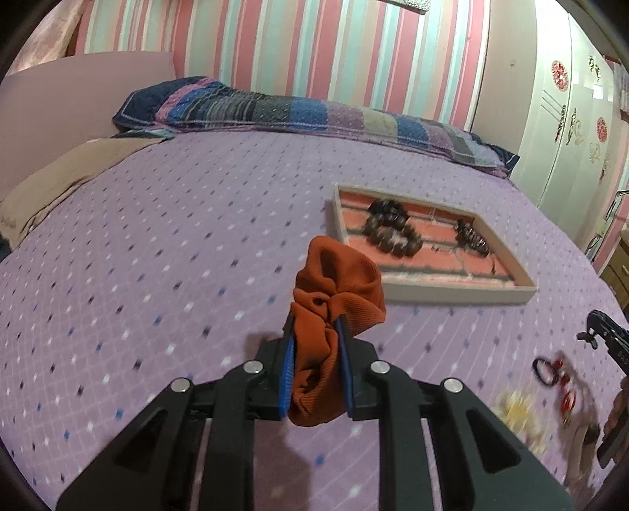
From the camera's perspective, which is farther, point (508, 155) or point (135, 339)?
point (508, 155)

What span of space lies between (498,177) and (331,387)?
1.47 meters

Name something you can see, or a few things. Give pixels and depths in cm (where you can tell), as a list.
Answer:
- pale yellow bow (515, 409)
- shallow white tray (464, 293): 25.1 cm
- black hair tie (545, 370)
- orange fabric scrunchie (338, 275): 12.4 cm
- darker bracelet (472, 236)
- brown beaded bracelet (393, 232)

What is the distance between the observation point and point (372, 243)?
34.3cm

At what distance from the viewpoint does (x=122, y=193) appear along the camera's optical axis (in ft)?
1.26

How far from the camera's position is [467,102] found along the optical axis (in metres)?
1.27

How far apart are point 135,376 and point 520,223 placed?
90.4cm

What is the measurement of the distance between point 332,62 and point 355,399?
174.8 centimetres

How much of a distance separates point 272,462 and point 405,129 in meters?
1.19

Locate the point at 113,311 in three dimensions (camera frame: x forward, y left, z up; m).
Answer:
(0.184, 0.212, -0.056)

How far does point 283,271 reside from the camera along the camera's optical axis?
27.7cm

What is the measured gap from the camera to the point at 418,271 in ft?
1.00

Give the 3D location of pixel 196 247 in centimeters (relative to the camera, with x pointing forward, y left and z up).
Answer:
(28.9, 15.4, 1.4)

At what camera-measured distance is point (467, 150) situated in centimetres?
101.8

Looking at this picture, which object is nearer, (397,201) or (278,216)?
(278,216)

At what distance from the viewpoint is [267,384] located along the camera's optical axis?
7.0 centimetres

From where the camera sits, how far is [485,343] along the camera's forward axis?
0.22 m

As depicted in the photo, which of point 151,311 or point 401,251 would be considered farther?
point 401,251
